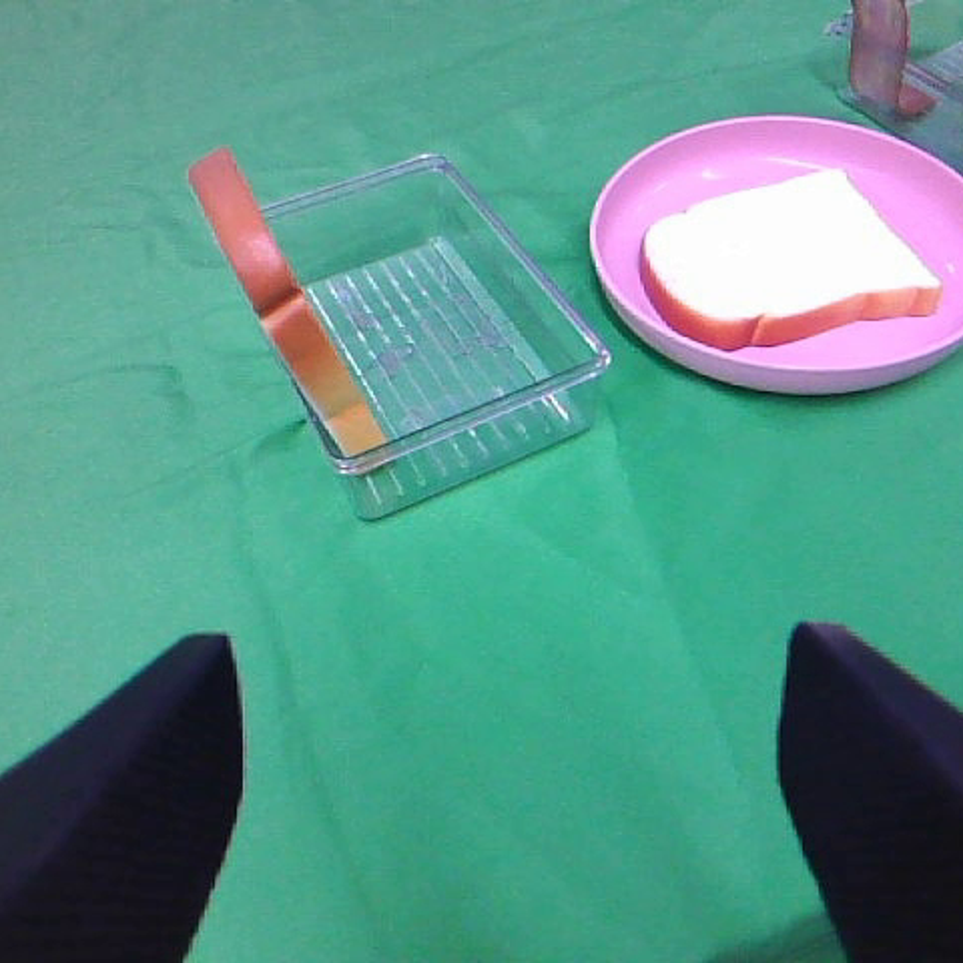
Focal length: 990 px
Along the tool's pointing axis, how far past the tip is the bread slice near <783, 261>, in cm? The bread slice near <783, 261> is 40.5 centimeters ahead.
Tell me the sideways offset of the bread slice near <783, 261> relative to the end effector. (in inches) Close to 5.8 inches right.
